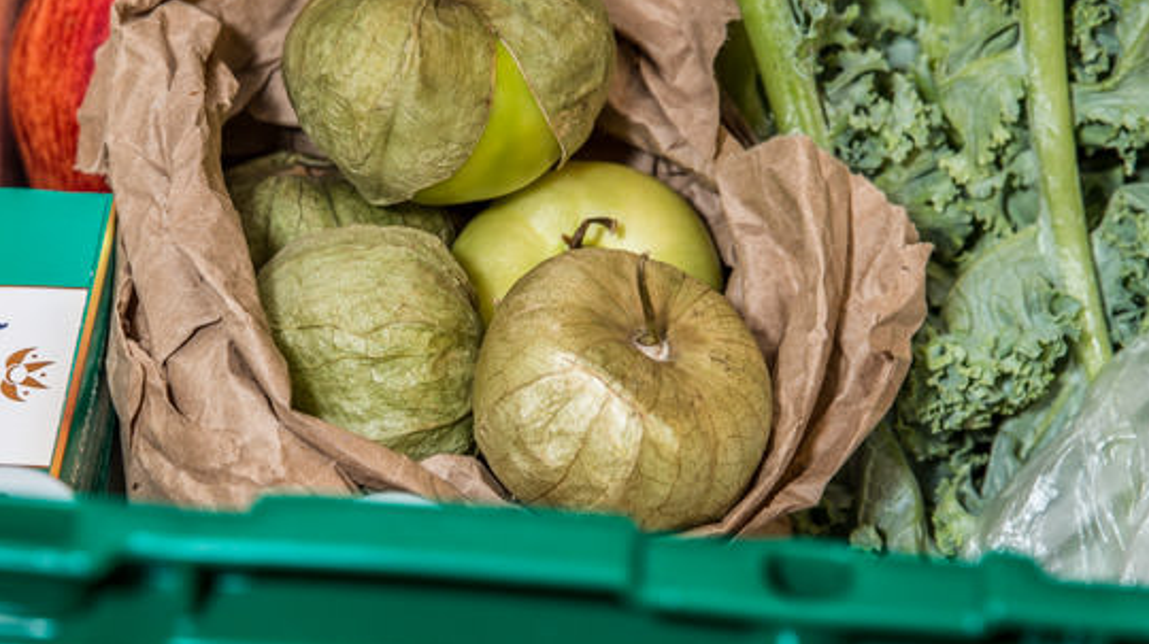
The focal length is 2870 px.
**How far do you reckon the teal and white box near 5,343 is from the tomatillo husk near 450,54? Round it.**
About 12 cm.

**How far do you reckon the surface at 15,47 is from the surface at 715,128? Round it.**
About 18 cm.

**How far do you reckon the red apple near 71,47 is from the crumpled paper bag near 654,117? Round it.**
About 14 cm.

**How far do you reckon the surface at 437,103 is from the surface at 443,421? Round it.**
About 7 cm.

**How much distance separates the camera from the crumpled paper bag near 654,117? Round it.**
About 65 cm.

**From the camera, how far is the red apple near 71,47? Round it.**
About 69 cm.

